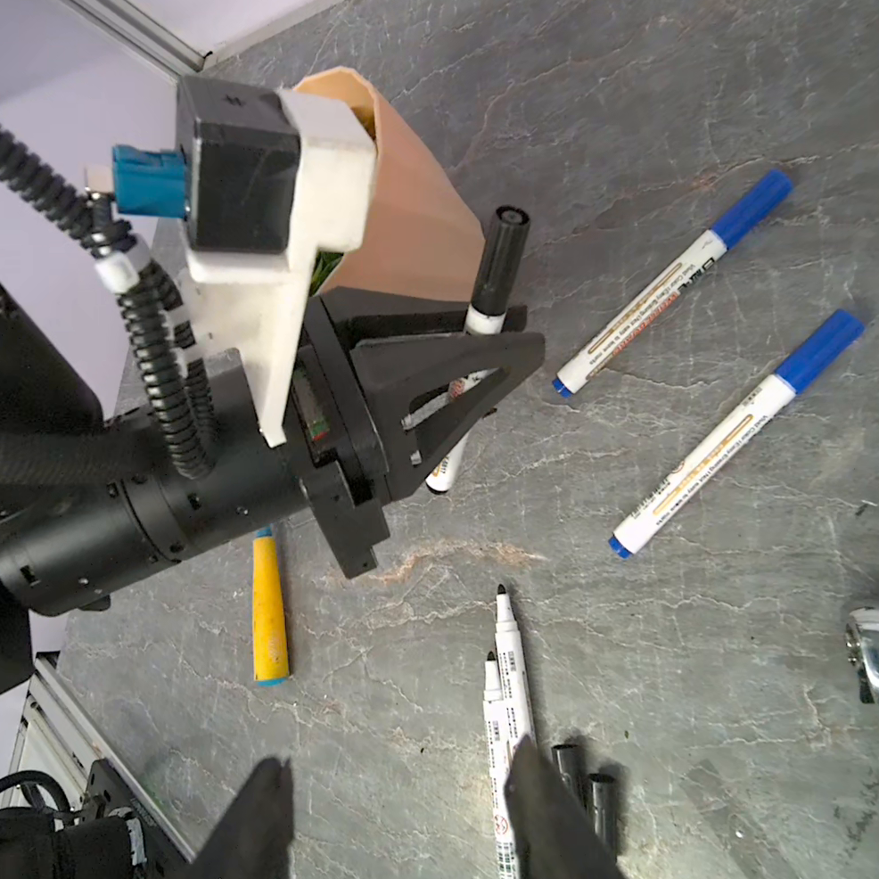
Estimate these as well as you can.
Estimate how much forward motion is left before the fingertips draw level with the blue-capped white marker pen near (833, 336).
The gripper's remaining advance to be level with the blue-capped white marker pen near (833, 336) is 7.1 in.

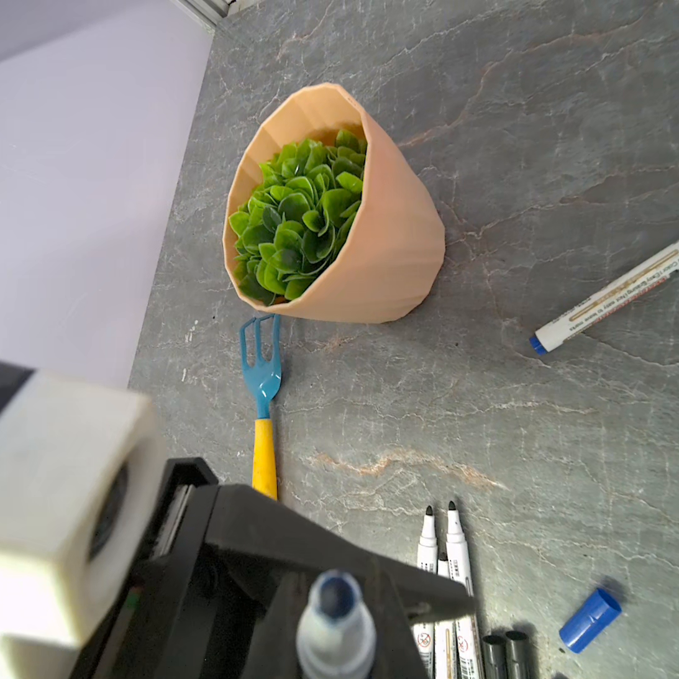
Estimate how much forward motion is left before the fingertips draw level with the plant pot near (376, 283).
The gripper's remaining advance to be level with the plant pot near (376, 283) is 7.8 in.

